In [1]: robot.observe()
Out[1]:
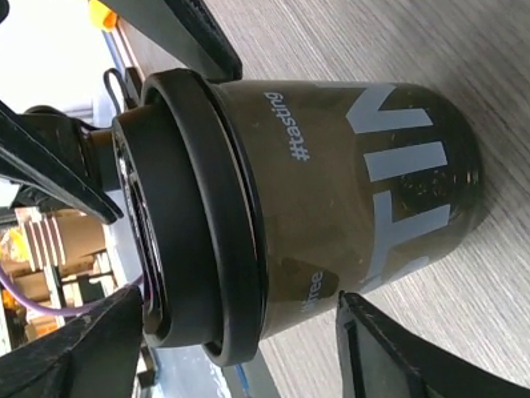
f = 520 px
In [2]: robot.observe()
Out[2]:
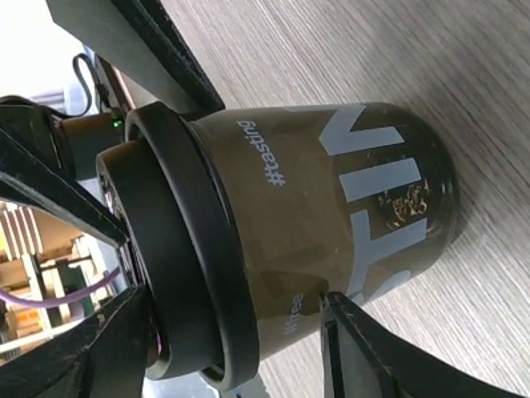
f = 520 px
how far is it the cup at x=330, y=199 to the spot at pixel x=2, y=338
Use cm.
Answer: approximately 370.5 centimetres
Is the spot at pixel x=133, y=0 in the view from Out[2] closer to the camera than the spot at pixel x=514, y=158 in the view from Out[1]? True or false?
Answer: true
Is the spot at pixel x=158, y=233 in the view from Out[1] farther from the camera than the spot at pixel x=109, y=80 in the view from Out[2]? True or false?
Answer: false
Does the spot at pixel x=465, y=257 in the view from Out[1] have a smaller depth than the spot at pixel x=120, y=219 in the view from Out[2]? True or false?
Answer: false
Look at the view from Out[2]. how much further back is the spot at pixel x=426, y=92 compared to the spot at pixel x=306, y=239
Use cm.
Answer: approximately 5.0 centimetres
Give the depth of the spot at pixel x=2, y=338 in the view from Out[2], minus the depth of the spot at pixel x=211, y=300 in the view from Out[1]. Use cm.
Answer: 315.1 centimetres
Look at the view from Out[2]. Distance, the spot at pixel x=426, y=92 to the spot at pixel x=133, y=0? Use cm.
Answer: approximately 10.2 centimetres
